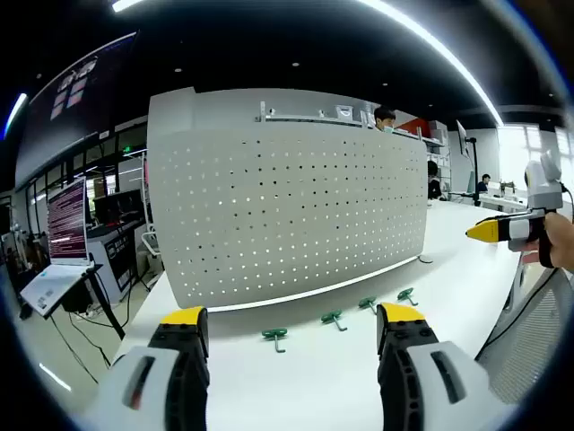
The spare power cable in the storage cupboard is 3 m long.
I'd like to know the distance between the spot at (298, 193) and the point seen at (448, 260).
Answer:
Around 0.54 metres, point to point.
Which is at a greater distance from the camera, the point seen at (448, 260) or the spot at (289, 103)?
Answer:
The more distant is the spot at (289, 103).
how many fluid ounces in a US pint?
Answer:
There are 16 US fluid ounces in a US pint.
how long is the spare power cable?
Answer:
The spare power cable is 3 m long.
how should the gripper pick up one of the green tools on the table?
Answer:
Close the jaws gently around the green handle and lift it straight up before moving toward the panel.
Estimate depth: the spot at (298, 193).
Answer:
I'd estimate 0.36 metres.
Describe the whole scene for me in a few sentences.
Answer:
It's an indoor workspace with a dark ceiling and bright strip lights. A white table holds an upright perforated panel and a few green-handled tools, with yellow-tipped grippers nearby. A laptop sits on a stand to the left, and people are visible in the background.
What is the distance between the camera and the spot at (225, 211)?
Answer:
It's roughly 0.33 metres from the lens.
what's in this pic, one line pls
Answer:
A wide-angle view of a white table with a perforated panel standing on it, small green-handled tools in front, and yellow-tipped grippers in view.
